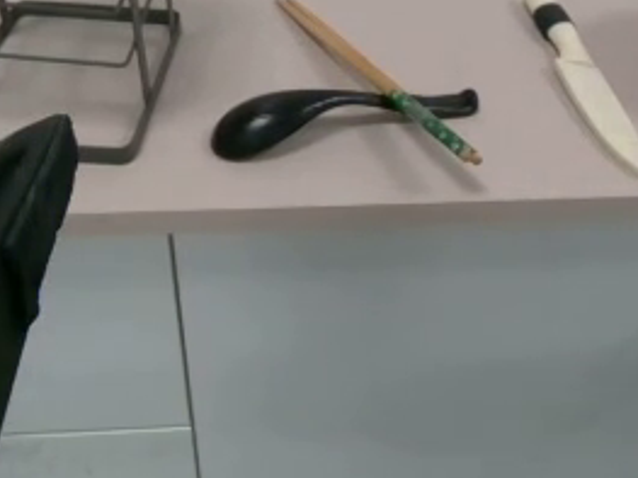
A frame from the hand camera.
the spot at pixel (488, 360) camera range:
56.0 cm.
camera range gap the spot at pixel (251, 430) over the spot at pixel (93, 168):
15.9 cm.
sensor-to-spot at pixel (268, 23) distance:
55.5 cm.
